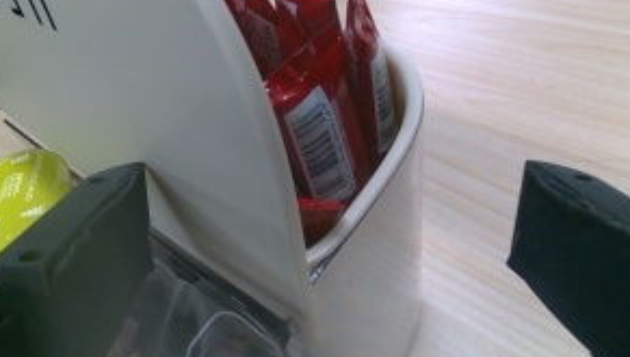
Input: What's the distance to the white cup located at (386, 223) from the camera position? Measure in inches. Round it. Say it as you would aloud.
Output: Five inches
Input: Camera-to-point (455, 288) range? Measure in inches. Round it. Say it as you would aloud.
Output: Nine inches
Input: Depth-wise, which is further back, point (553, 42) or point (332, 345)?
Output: Point (553, 42)
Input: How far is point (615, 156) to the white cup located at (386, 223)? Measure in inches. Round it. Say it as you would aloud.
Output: Eight inches
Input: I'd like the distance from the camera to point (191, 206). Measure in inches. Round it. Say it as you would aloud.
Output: Three inches
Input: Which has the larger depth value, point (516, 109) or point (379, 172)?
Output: Point (516, 109)
